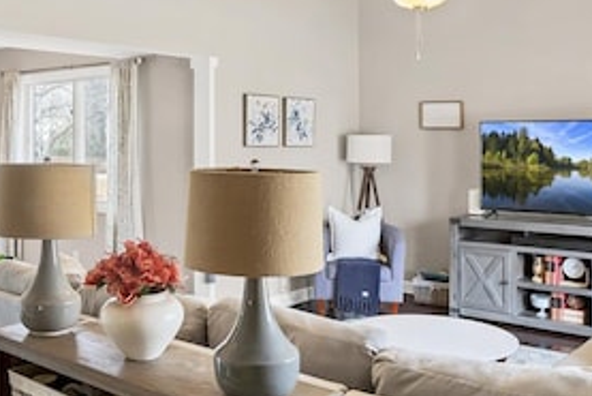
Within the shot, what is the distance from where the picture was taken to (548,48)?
6228mm

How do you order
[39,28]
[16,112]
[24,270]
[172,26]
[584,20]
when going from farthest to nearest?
[16,112] > [584,20] > [172,26] > [39,28] > [24,270]

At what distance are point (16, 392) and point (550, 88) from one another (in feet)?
16.9

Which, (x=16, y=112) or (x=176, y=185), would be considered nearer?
(x=176, y=185)

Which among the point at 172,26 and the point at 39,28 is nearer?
the point at 39,28

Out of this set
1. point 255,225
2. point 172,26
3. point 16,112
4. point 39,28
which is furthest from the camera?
point 16,112

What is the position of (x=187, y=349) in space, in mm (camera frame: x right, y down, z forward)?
(-371, 503, 2358)

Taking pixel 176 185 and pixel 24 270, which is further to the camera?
pixel 176 185

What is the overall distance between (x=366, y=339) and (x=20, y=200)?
1.31 m

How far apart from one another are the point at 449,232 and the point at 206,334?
430 centimetres

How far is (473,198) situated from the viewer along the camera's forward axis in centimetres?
647

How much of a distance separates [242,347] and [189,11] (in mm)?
3816

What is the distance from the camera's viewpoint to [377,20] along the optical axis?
277 inches

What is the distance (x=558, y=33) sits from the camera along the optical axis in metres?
6.17

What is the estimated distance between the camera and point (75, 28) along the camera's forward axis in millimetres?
4374

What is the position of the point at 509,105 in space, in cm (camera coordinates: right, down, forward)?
(183, -82, 645)

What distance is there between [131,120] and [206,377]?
4.26 metres

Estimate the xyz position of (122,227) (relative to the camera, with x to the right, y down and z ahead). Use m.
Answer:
(-1.54, 0.26, 6.08)

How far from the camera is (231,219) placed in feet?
6.01

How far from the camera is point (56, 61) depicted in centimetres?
696

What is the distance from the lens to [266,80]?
6.01 metres

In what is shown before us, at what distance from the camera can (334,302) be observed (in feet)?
19.8

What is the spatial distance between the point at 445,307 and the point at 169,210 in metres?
2.69
